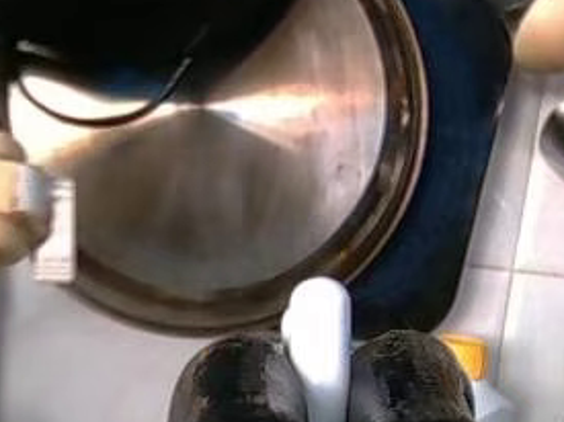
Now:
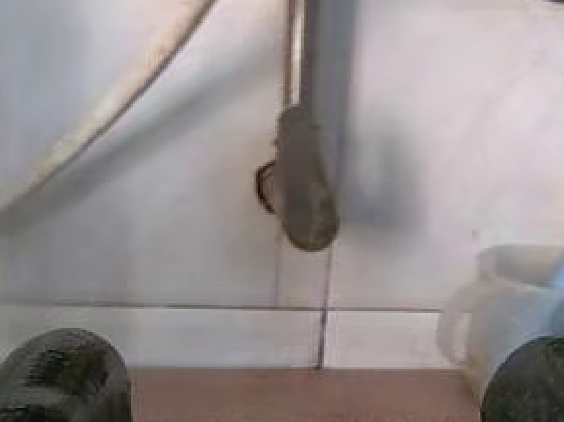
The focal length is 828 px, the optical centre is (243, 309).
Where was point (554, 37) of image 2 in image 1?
[163, 353]
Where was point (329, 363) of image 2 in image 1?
out of view
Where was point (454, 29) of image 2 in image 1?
[83, 347]
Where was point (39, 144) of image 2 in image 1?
out of view
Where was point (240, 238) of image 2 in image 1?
out of view
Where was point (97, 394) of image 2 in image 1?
on the gripper
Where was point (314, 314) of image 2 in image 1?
out of view
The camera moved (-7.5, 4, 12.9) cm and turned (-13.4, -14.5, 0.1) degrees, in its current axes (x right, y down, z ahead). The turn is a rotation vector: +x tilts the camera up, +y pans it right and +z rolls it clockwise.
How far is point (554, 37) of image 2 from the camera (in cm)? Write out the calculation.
Match in image 1: (163, 353)
Lens distortion: small
Corrected for the turn = (163, 353) rotated by (13.4, 14.5, -0.1) degrees = (375, 156)
Disparity in x = 375 - 554 = -179 px
Pixels from centre = 375 - 243 = 132 px
Depth = (focal length * move right - pixels from centre * move ahead) / disparity = (828 * (-7.5) - 132 * 12.9) / (-179) = (-6210 - 1702.8) / (-179) = -7912.8 / (-179) = 44.2 cm
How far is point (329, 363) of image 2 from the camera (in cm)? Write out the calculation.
Match in image 1: out of view, so can't triangulate
Depth ~ 49.3 cm
